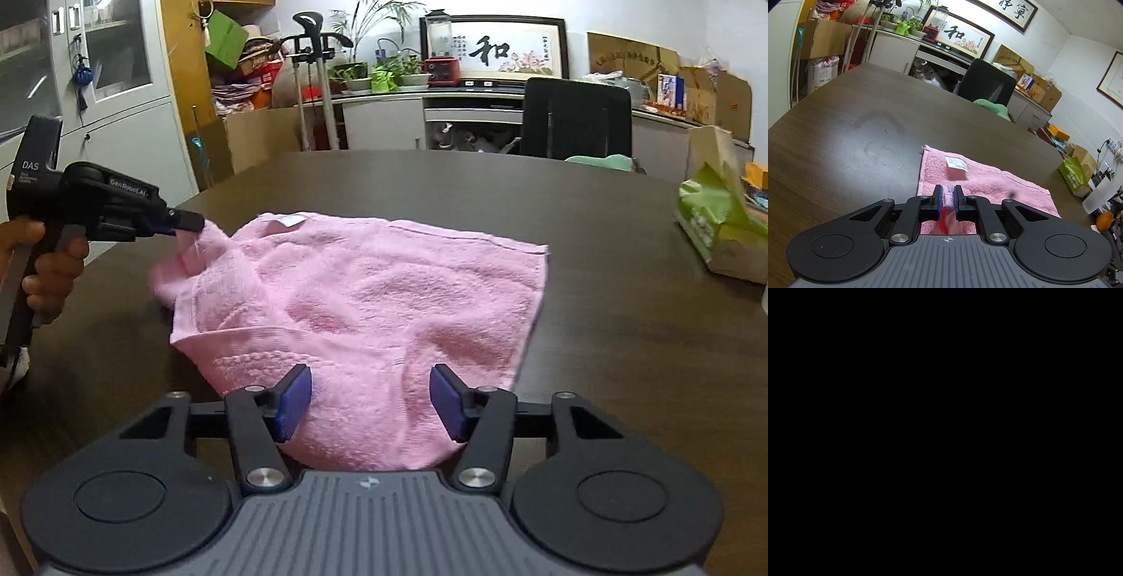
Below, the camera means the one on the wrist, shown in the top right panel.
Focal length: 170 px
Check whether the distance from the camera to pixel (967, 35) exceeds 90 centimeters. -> yes
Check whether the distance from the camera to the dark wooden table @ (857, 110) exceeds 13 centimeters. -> yes
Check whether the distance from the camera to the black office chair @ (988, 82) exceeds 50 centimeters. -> yes
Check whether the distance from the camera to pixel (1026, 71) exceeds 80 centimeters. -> yes
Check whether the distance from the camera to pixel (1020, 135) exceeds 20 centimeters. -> yes
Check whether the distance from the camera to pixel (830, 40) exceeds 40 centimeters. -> yes
